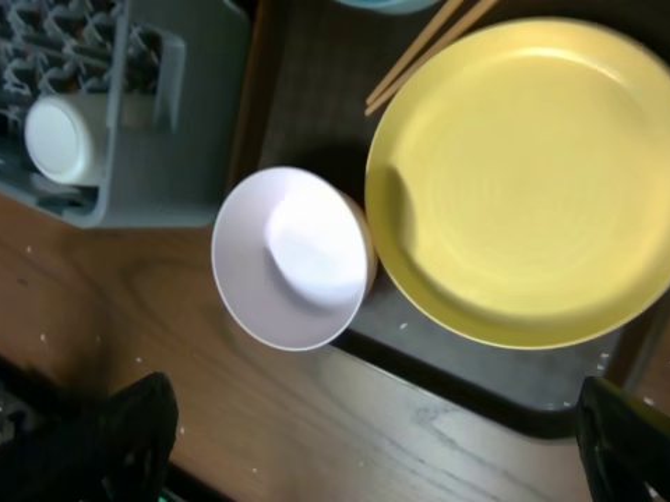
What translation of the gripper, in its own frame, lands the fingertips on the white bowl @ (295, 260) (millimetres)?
58 mm to the left / 79 mm down / 236 mm forward
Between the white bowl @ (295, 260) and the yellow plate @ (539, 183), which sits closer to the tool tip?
the yellow plate
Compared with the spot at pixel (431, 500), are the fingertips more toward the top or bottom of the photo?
top
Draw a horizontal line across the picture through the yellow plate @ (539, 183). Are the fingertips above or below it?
below
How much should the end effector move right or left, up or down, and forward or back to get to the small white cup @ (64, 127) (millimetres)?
193 mm to the left / 24 mm up / 214 mm forward
